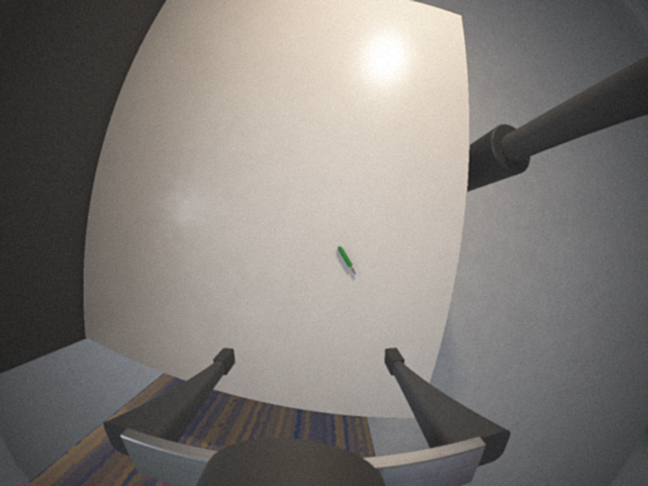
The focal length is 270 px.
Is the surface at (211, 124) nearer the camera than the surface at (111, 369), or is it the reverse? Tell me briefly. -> Should be the surface at (211, 124).
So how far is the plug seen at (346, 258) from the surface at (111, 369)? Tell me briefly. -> 158.7 centimeters or so.
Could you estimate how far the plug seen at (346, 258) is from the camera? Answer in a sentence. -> I'd say 37.9 centimeters.
